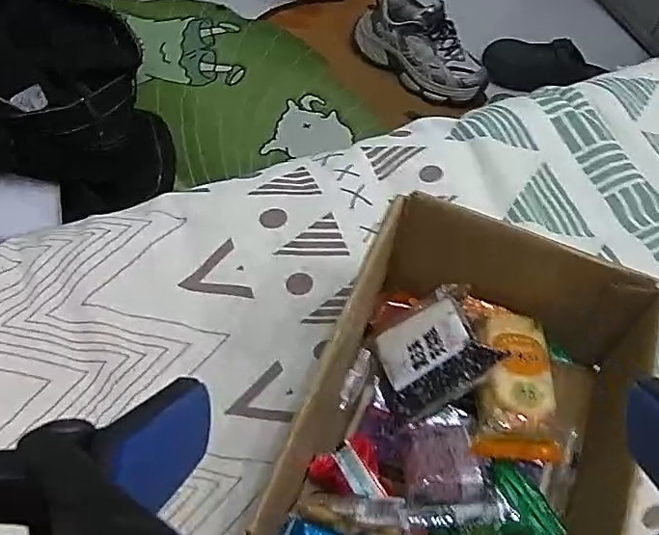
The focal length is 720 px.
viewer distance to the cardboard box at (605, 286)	36 cm
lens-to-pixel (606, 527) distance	29 cm
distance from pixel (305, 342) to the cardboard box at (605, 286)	17 cm
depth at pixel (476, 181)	50 cm
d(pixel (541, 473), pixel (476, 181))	22 cm
